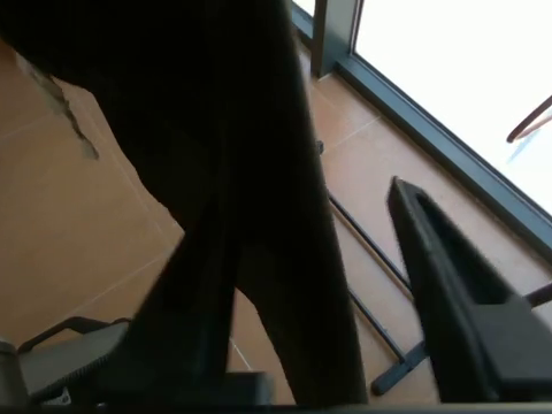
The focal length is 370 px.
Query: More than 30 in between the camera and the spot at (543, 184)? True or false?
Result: True.
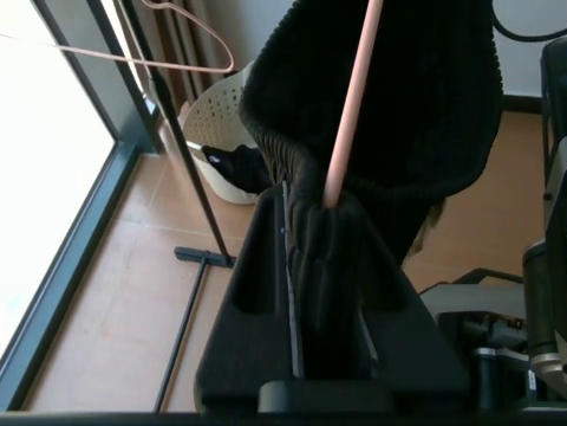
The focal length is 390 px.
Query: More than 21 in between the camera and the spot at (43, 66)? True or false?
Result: True.
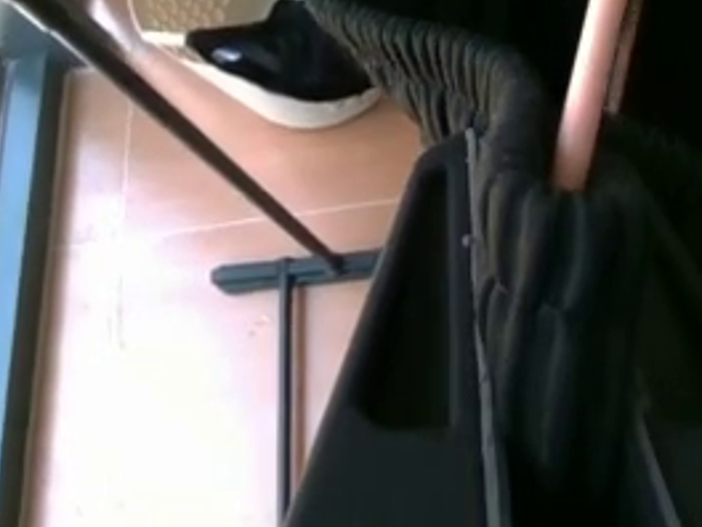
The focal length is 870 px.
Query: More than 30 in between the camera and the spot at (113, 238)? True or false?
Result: True.
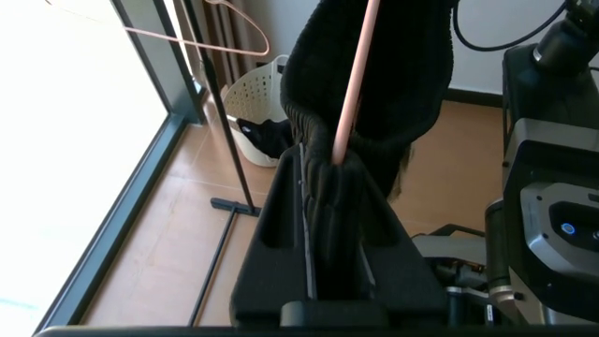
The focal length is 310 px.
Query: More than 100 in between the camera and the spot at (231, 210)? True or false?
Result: False.
